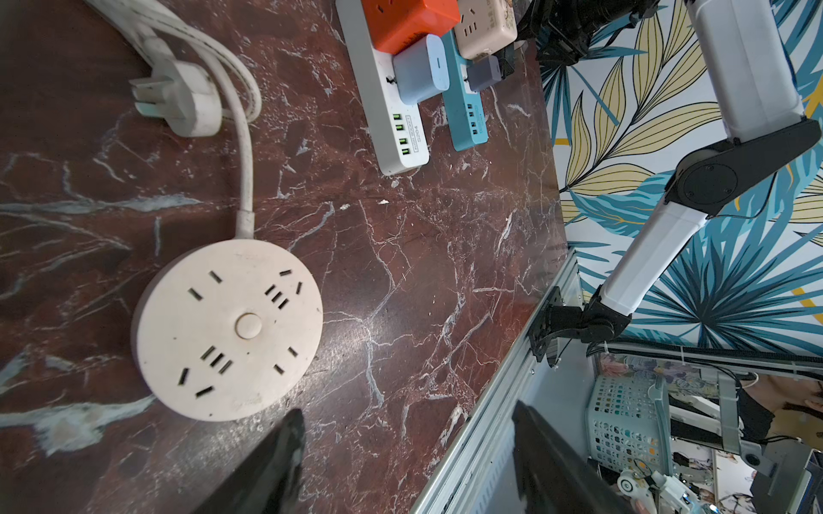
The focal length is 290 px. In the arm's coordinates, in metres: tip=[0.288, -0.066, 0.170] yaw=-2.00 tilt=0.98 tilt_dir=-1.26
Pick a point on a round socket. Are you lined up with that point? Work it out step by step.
Round socket: at (227, 329)
Where the gripper would land if it went straight down: (261, 361)
Gap right in the picture ≈ -0.020 m
Gap up in the picture ≈ 0.020 m
Picture right, in the arm's axes = (cos(yaw), sin(yaw)) = (cos(-2.00), sin(-2.00)) = (-0.416, -0.909)
Picture up, in the arm's axes = (-sin(yaw), cos(yaw)) = (0.909, -0.416)
Move = gap right × picture right + gap up × picture up = -0.020 × (-0.416, -0.909) + 0.020 × (0.909, -0.416) = (0.027, 0.010) m
Target = tip + move = (0.288, -0.066) + (0.027, 0.010) = (0.315, -0.056) m
Distance to move = √(0.027² + 0.010²) = 0.029 m
Lined up (within 0.02 m)? 0.029 ≥ 0.02, so no
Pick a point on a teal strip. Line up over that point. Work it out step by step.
Teal strip: at (467, 116)
Where the gripper would land if it went straight down: (261, 361)
Gap right in the picture ≈ 0.241 m
Gap up in the picture ≈ 0.259 m
Picture right, in the arm's axes = (cos(yaw), sin(yaw)) = (cos(-2.00), sin(-2.00)) = (-0.416, -0.909)
Picture up, in the arm's axes = (-sin(yaw), cos(yaw)) = (0.909, -0.416)
Move = gap right × picture right + gap up × picture up = 0.241 × (-0.416, -0.909) + 0.259 × (0.909, -0.416) = (0.135, -0.327) m
Target = tip + move = (0.288, -0.066) + (0.135, -0.327) = (0.423, -0.393) m
Distance to move = √(0.135² + (-0.327)²) = 0.354 m
Lined up to begin with (within 0.02 m)? 0.354 ≥ 0.02, so no
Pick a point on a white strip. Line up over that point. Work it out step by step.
White strip: at (400, 133)
Where the gripper would land if it went straight down: (261, 361)
Gap right in the picture ≈ 0.116 m
Gap up in the picture ≈ 0.186 m
Picture right, in the arm's axes = (cos(yaw), sin(yaw)) = (cos(-2.00), sin(-2.00)) = (-0.416, -0.909)
Picture up, in the arm's axes = (-sin(yaw), cos(yaw)) = (0.909, -0.416)
Move = gap right × picture right + gap up × picture up = 0.116 × (-0.416, -0.909) + 0.186 × (0.909, -0.416) = (0.121, -0.183) m
Target = tip + move = (0.288, -0.066) + (0.121, -0.183) = (0.409, -0.249) m
Distance to move = √(0.121² + (-0.183)²) = 0.219 m
Lined up to begin with (within 0.02 m)? 0.219 ≥ 0.02, so no
